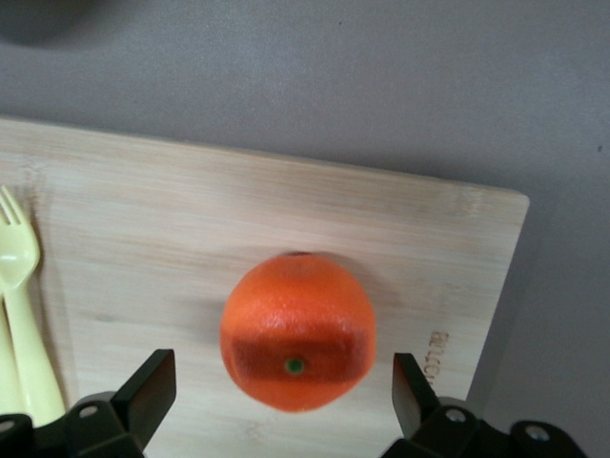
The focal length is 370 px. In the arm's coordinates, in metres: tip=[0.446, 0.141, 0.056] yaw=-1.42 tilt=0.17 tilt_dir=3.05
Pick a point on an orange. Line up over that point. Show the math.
Orange: pixel (297, 330)
Going straight down, the gripper lands at: (284, 372)
Gap right in the picture: about 0.006 m
Gap up in the picture: about 0.021 m
Picture right, in the arm's axes = (cos(yaw), sin(yaw)) = (cos(-1.42), sin(-1.42)) = (0.150, -0.989)
Picture up, in the arm's axes = (-sin(yaw), cos(yaw)) = (0.989, 0.150)
Move = gap right * picture right + gap up * picture up = 0.006 * (0.150, -0.989) + 0.021 * (0.989, 0.150) = (0.022, -0.003) m
Target = tip + move = (0.446, 0.141) + (0.022, -0.003) = (0.468, 0.138) m
Length of the move = sqrt(0.022^2 + (-0.003)^2) = 0.022 m
Lined up to begin with (within 0.02 m)? 0.022 >= 0.02, so no
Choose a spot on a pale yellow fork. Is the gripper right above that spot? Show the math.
Pale yellow fork: pixel (19, 325)
Going straight down, the gripper lands at: (284, 372)
Gap right in the picture: about -0.160 m
Gap up in the picture: about -0.003 m
Picture right, in the arm's axes = (cos(yaw), sin(yaw)) = (cos(-1.42), sin(-1.42)) = (0.150, -0.989)
Picture up, in the arm's axes = (-sin(yaw), cos(yaw)) = (0.989, 0.150)
Move = gap right * picture right + gap up * picture up = -0.160 * (0.150, -0.989) + (-0.003) * (0.989, 0.150) = (-0.027, 0.158) m
Target = tip + move = (0.446, 0.141) + (-0.027, 0.158) = (0.419, 0.299) m
Length of the move = sqrt((-0.027)^2 + 0.158^2) = 0.160 m
Lined up (within 0.02 m)? 0.160 >= 0.02, so no
